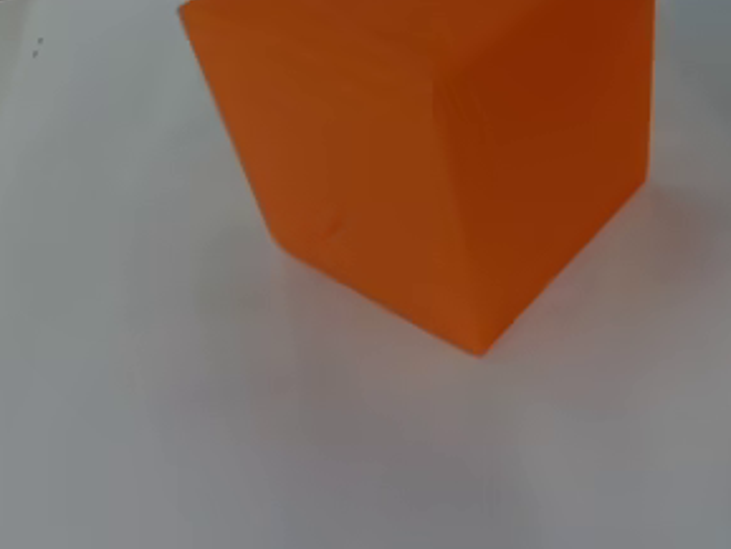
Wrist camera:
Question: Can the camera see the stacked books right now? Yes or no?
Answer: No.

